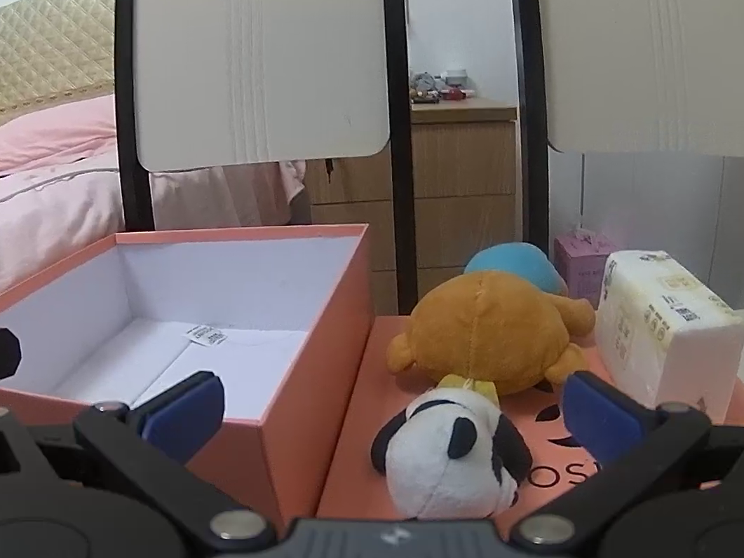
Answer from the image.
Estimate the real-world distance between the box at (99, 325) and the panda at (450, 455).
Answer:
43.9 cm.
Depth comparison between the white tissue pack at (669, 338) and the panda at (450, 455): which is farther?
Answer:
The white tissue pack.
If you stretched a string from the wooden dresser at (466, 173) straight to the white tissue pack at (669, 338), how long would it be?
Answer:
73.1 cm.
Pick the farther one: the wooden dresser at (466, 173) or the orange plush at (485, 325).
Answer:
The wooden dresser.
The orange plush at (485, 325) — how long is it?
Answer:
11.8 cm.
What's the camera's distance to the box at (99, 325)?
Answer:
49.2 cm.
